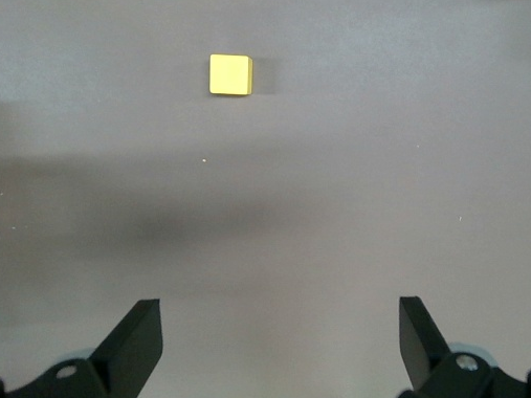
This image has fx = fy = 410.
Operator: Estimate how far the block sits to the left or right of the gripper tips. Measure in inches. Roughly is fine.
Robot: The left/right gap between the gripper fingers and the block measures 3 inches left.
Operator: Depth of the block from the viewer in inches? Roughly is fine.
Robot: From where the picture was taken, the block is about 21 inches away.
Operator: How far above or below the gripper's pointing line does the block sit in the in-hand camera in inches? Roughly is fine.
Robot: The TCP, moving up or down in the tool frame to center on the block, needs to go 5 inches up.
